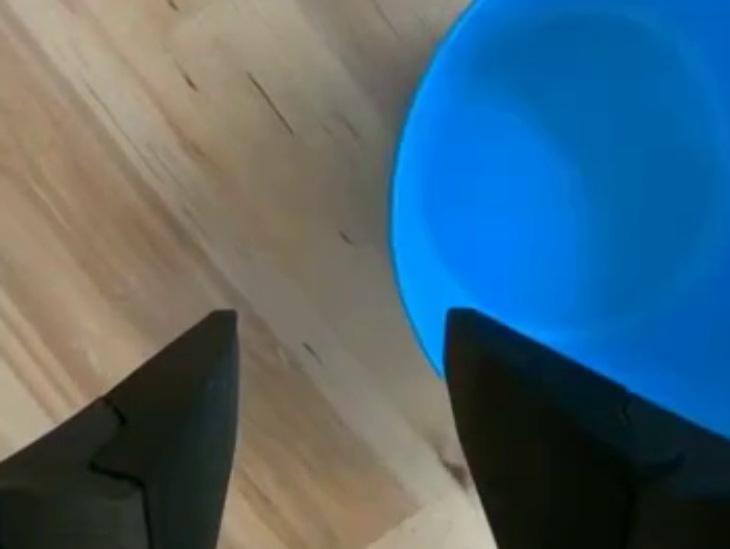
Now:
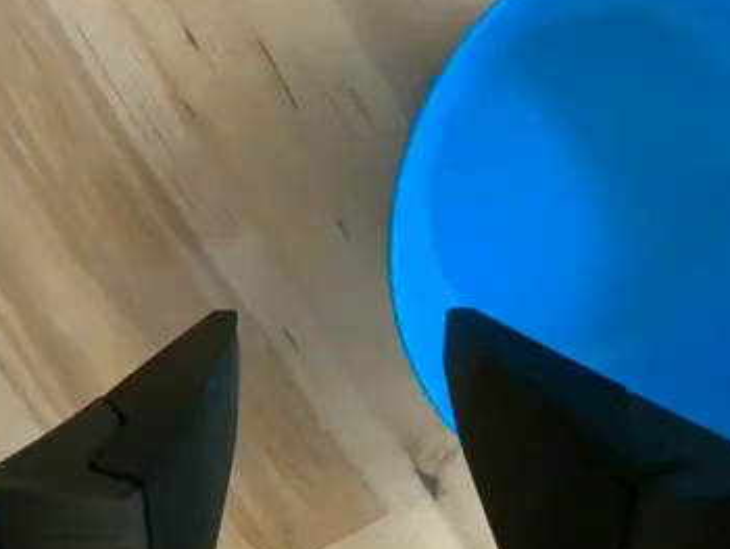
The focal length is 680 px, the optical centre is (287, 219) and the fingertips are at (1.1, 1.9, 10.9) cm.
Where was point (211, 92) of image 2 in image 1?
[215, 131]
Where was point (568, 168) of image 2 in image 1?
[547, 163]
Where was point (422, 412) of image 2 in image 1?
[442, 409]
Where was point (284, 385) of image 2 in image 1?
[308, 392]
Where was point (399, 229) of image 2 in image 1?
[399, 230]
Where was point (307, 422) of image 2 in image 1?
[335, 427]
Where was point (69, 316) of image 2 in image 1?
[101, 350]
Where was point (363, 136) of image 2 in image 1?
[357, 155]
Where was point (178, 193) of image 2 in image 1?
[194, 226]
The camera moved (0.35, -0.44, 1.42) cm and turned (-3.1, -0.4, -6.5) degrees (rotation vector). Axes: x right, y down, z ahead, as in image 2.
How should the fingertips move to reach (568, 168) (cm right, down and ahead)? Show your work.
Match in image 1: (547, 163)
Lens distortion: small
Corrected for the turn = (547, 163) rotated by (3.1, 0.4, 6.5) degrees = (561, 156)
Parallax in y = 156 - 168 = -12 px
Pixels from centre = 156 - 219 = -63 px
Depth = (focal length * move down - pixels from centre * move ahead) / parallax = (680 * (-0.44) - (-63) * 1.42) / (-12) = (-299.2 - (-89.46)) / (-12) = -209.74 / (-12) = 17.5 cm
Right of the camera = (x - centre x) * depth / focal length = (568 - 287) * 17.5 / 680 = 7.2 cm
Down from the camera = (y - centre y) * depth / focal length = (168 - 219) * 17.5 / 680 = -1.3 cm
From the fingertips = (right, down, depth) - fingertips = (7.2, -1.3, 17.5) - (1.1, 1.9, 10.9) = (6.1, -3.2, 6.6) cm
Between the fingers? no
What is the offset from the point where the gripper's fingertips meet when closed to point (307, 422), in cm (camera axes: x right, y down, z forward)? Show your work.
Match in image 1: (335, 427)
Lens distortion: small
Corrected for the turn = (335, 427) rotated by (3.1, 0.4, 6.5) degrees = (318, 392)
Parallax in y = 392 - 422 = -30 px
Pixels from centre = 392 - 219 = 173 px
Depth = (focal length * move down - pixels from centre * move ahead) / parallax = (680 * (-0.44) - 173 * 1.42) / (-30) = (-299.2 - 245.66) / (-30) = -544.86 / (-30) = 18.2 cm
Right of the camera = (x - centre x) * depth / focal length = (307 - 287) * 18.2 / 680 = 0.5 cm
Down from the camera = (y - centre y) * depth / focal length = (422 - 219) * 18.2 / 680 = 5.4 cm
From the fingertips = (right, down, depth) - fingertips = (0.5, 5.4, 18.2) - (1.1, 1.9, 10.9) = (-0.6, 3.5, 7.3) cm
Between the fingers? no
